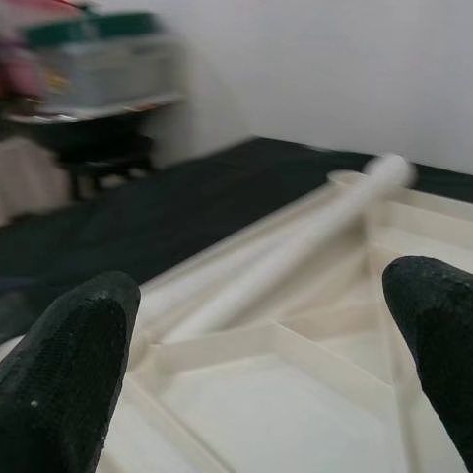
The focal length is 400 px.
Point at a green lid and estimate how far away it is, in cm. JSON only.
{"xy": [91, 27], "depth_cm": 83.6}
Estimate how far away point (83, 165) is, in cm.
94.5
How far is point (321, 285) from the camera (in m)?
0.397
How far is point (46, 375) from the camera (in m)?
0.062
